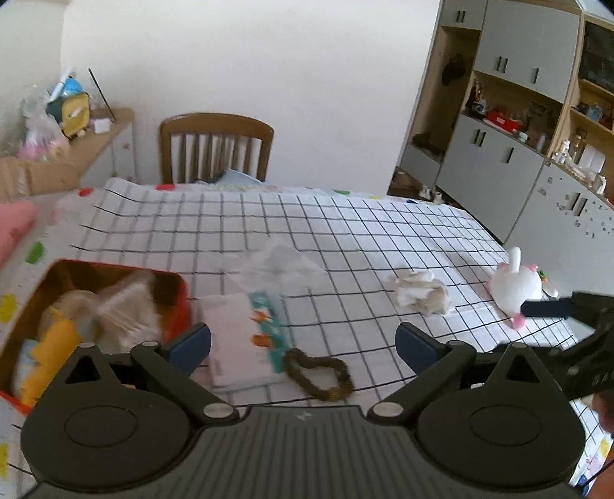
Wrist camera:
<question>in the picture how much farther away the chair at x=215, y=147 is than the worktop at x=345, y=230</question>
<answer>558 mm.</answer>
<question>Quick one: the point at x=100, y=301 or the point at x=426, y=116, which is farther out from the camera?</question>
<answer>The point at x=426, y=116.</answer>
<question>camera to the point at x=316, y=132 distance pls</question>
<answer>1215 mm.</answer>
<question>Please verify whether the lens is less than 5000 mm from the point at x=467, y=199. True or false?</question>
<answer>True.</answer>
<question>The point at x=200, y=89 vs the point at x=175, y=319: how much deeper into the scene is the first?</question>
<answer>716 mm.</answer>
